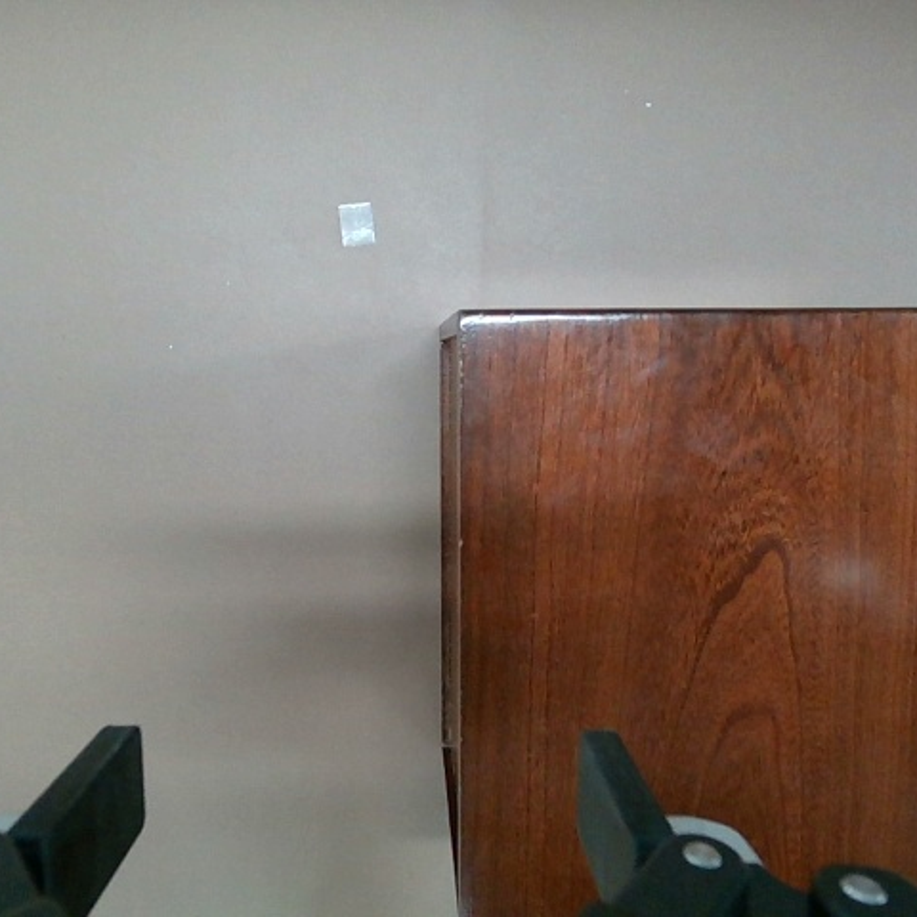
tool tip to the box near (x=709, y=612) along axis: 21 cm
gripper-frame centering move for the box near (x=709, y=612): right 16 cm, down 3 cm
